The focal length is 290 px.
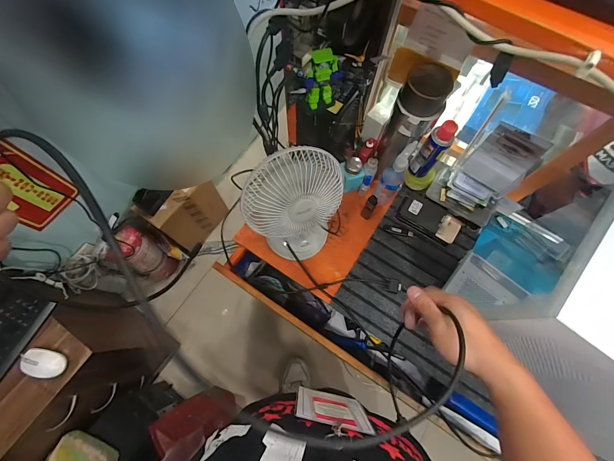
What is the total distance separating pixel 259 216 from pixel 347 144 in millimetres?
427

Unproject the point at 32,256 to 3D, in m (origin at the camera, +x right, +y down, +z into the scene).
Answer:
(-0.883, 0.084, 0.950)

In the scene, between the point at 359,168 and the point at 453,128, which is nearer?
the point at 453,128

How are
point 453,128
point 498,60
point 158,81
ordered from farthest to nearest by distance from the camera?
point 158,81, point 453,128, point 498,60

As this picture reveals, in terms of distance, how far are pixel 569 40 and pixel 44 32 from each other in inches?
40.35

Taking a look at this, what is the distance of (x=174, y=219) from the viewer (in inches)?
48.08

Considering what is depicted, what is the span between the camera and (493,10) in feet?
0.92

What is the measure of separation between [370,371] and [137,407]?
2.828 ft

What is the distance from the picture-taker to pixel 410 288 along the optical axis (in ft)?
1.39

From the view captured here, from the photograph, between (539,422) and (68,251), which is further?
(68,251)

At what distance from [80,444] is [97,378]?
0.18m

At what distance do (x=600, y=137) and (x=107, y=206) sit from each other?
1399mm

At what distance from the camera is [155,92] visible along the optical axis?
1083 millimetres

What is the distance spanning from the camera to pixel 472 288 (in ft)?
2.24

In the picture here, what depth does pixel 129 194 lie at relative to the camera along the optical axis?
117.6 cm

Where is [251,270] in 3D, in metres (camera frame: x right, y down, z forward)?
(-0.152, 0.111, 0.817)

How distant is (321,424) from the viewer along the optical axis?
34.1 cm

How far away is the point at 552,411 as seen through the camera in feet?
0.97

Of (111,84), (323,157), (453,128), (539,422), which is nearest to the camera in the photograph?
(539,422)

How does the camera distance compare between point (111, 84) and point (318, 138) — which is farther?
point (111, 84)

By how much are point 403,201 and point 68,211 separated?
107.1 centimetres

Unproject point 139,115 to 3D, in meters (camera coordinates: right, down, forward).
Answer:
(-0.616, -0.422, 1.084)

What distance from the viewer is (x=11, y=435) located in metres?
0.71
